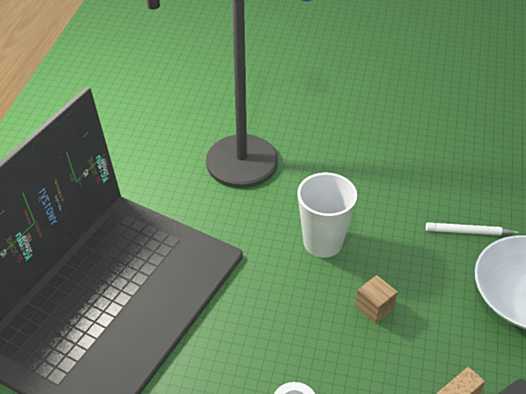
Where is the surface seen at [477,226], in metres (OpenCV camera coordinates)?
(0.305, 0.043, 1.133)

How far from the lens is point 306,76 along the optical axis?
1.387 meters

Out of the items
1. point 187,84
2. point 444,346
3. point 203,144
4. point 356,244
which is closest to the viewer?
point 444,346

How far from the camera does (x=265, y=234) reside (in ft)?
3.735

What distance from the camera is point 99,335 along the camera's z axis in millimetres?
1006

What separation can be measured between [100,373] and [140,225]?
0.787 ft

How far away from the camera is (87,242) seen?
3.643ft

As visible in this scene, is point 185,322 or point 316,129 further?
point 316,129

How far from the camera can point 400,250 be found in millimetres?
1118

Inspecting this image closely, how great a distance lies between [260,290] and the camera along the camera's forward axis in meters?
1.070

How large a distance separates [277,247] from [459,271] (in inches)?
9.91

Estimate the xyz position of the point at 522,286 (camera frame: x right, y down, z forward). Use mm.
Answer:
(347, 121, 1070)

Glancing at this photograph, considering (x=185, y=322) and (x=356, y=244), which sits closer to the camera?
(x=185, y=322)

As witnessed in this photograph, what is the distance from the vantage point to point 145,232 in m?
1.123

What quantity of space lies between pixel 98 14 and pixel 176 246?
61.7 cm

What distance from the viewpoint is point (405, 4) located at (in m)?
1.542

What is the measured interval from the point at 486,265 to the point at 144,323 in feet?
1.506
